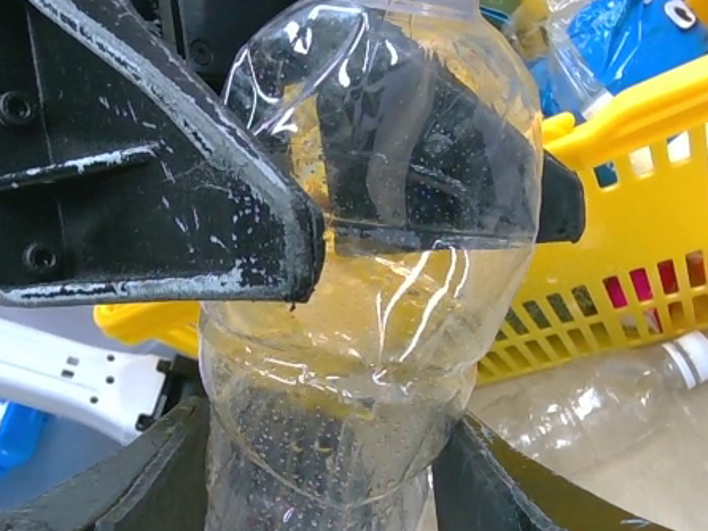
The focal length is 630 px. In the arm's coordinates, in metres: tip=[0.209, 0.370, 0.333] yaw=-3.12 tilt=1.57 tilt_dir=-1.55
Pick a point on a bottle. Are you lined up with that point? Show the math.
Bottle: at (396, 104)
Where the gripper would land if lowered vertically: (323, 410)
Gap right in the image: about 0.051 m
Gap up in the image: about 0.011 m
Image right, in the arm's axes = (cos(yaw), sin(yaw)) = (cos(-3.12), sin(-3.12)) = (-1.000, -0.022)
Image up, in the arm's axes = (-sin(yaw), cos(yaw)) = (0.022, -1.000)
Move = gap right * image right + gap up * image up = 0.051 * (-1.000, -0.022) + 0.011 * (0.022, -1.000) = (-0.051, -0.012) m
Goal = tip + move = (0.209, 0.370) + (-0.051, -0.012) = (0.158, 0.358) m
Length of the move = sqrt((-0.051)^2 + (-0.012)^2) = 0.052 m
Lined up (within 0.02 m)? 0.052 >= 0.02, so no
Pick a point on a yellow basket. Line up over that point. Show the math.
Yellow basket: at (654, 274)
Where the gripper would land if lowered vertically: (323, 410)
Gap right in the image: about 0.087 m
Gap up in the image: about 0.172 m
Image right, in the arm's axes = (cos(yaw), sin(yaw)) = (cos(-3.12), sin(-3.12)) = (-1.000, -0.022)
Image up, in the arm's axes = (-sin(yaw), cos(yaw)) = (0.022, -1.000)
Move = gap right * image right + gap up * image up = 0.087 * (-1.000, -0.022) + 0.172 * (0.022, -1.000) = (-0.083, -0.174) m
Goal = tip + move = (0.209, 0.370) + (-0.083, -0.174) = (0.126, 0.196) m
Length of the move = sqrt((-0.083)^2 + (-0.174)^2) = 0.193 m
Lined up to begin with (within 0.02 m)? 0.193 >= 0.02, so no
